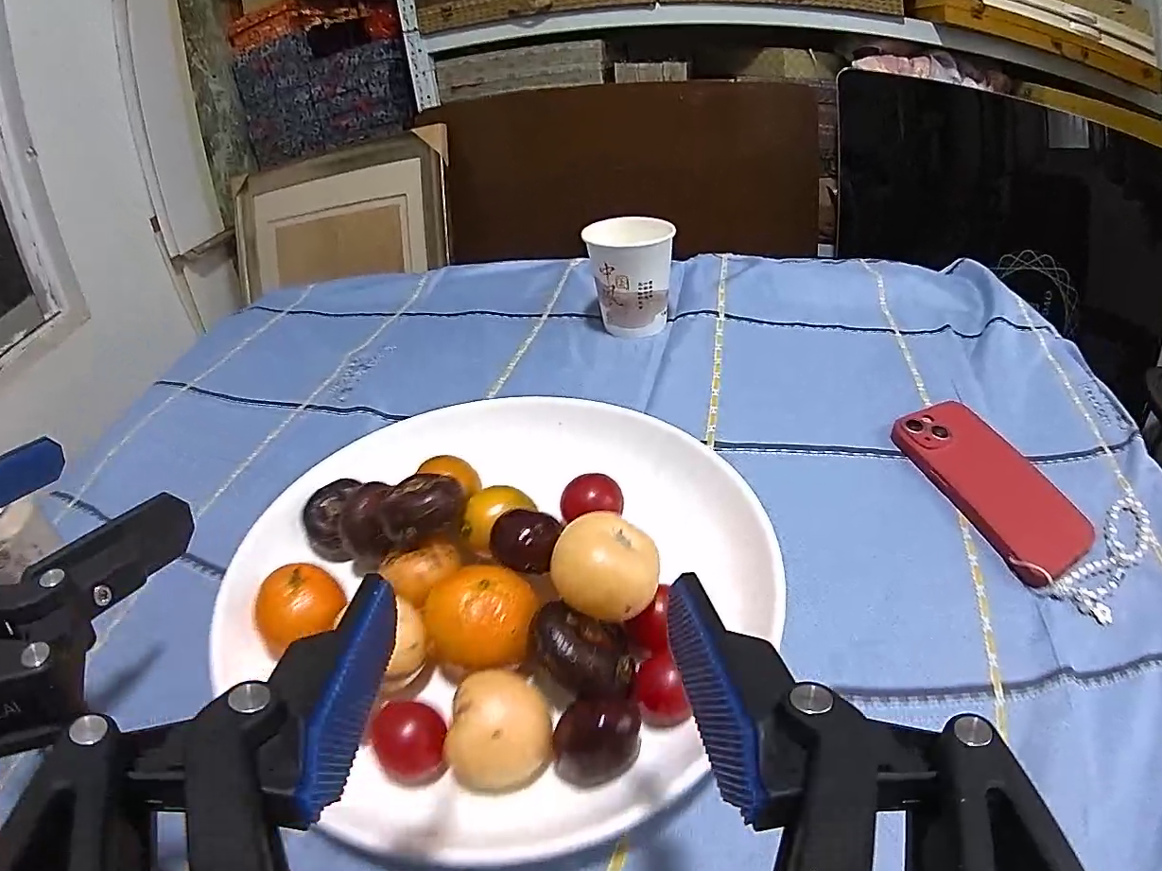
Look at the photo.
Input: Could you work out the distance between the blue checked cloth @ x=790, y=337 and the red phone @ x=990, y=481, in cm? Number only.
Output: 20.8
Input: What does the white paper cup @ x=627, y=247 measure across, in cm? Number only.
Output: 5.9
Input: Work out how far the dark purple fruit @ x=596, y=742 is from the white paper cup @ x=627, y=247. Report lengths in cm. Number only.
Output: 33.7
Input: Which object, the blue checked cloth @ x=790, y=337 or the red phone @ x=990, y=481, has more distance to the camera?
Output: blue checked cloth
